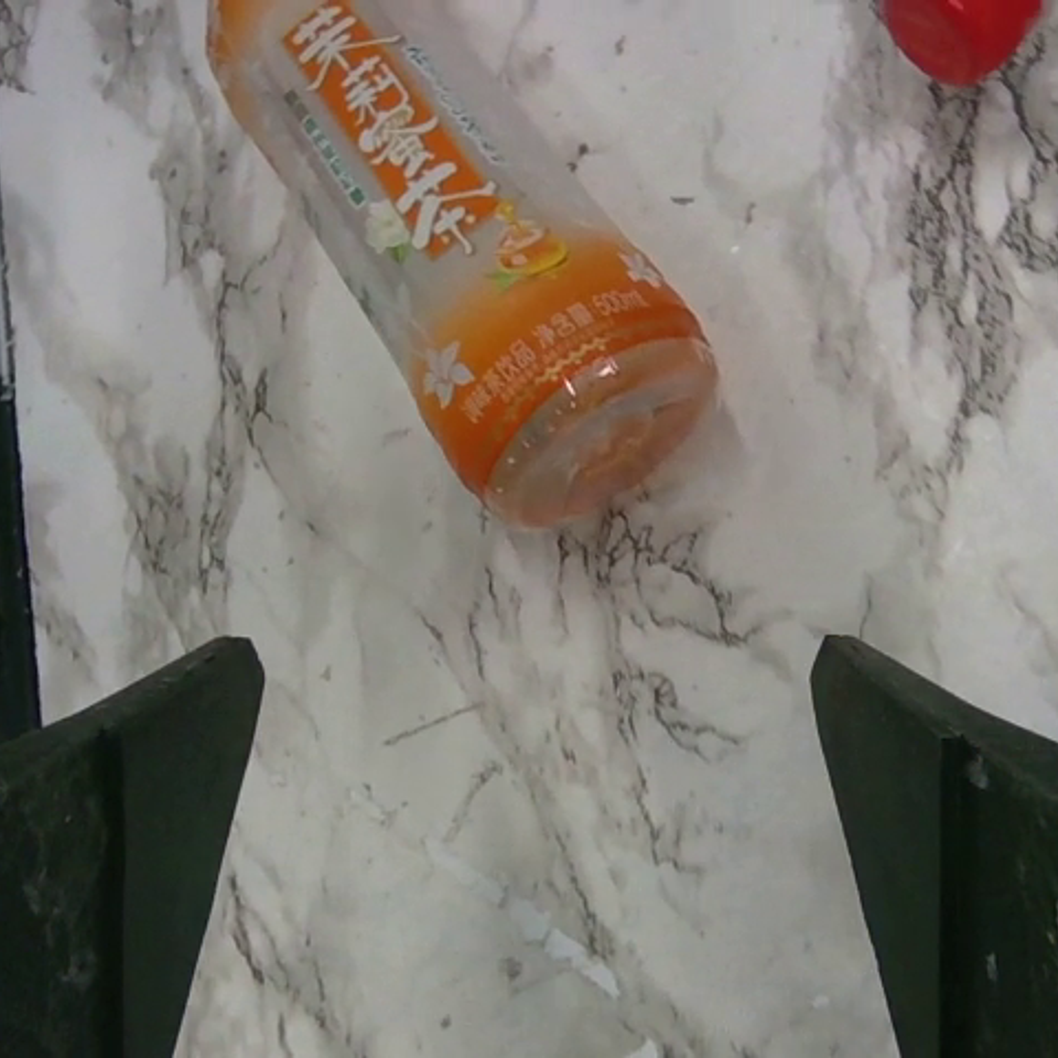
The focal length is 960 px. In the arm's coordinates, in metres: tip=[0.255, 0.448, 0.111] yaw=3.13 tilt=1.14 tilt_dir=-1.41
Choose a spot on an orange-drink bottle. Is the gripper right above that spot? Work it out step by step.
Orange-drink bottle: pixel (536, 325)
Going straight down, the gripper lands at: (675, 692)
Error right in the image ≈ -0.010 m
Error up in the image ≈ 0.069 m
Image right, in the arm's axes = (cos(yaw), sin(yaw)) = (cos(3.13), sin(3.13)) = (-1.000, 0.012)
Image up, in the arm's axes = (-sin(yaw), cos(yaw)) = (-0.012, -1.000)
Move = error right · image right + error up · image up = -0.010 · (-1.000, 0.012) + 0.069 · (-0.012, -1.000) = (0.009, -0.069) m
Target = tip + move = (0.255, 0.448) + (0.009, -0.069) = (0.264, 0.379) m
Length of the move = √(0.009² + (-0.069)²) = 0.070 m
Lined up (within 0.02 m)? 0.070 ≥ 0.02, so no
